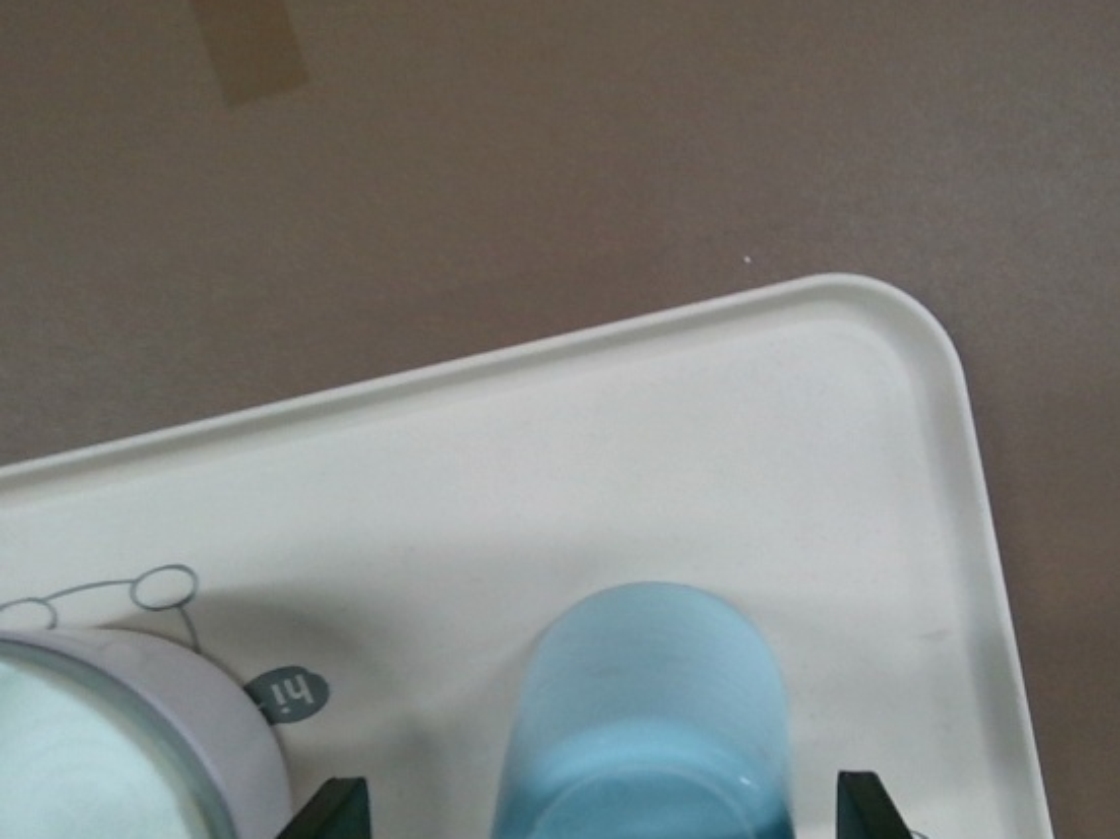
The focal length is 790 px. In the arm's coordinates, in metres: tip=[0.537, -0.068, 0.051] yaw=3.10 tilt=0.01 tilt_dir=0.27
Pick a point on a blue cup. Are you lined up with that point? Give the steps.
Blue cup: at (645, 779)
Going straight down, the gripper lands at: (607, 790)
Gap right in the picture ≈ 0.008 m
Gap up in the picture ≈ 0.015 m
Picture right, in the arm's axes = (cos(yaw), sin(yaw)) = (cos(3.10), sin(3.10)) = (-0.999, 0.042)
Picture up, in the arm's axes = (-sin(yaw), cos(yaw)) = (-0.042, -0.999)
Move = gap right · picture right + gap up · picture up = 0.008 · (-0.999, 0.042) + 0.015 · (-0.042, -0.999) = (-0.009, -0.015) m
New position = tip + move = (0.537, -0.068) + (-0.009, -0.015) = (0.528, -0.083) m
Length of the move = √((-0.009)² + (-0.015)²) = 0.017 m
Lined up (within 0.02 m)? 0.017 < 0.02, so yes
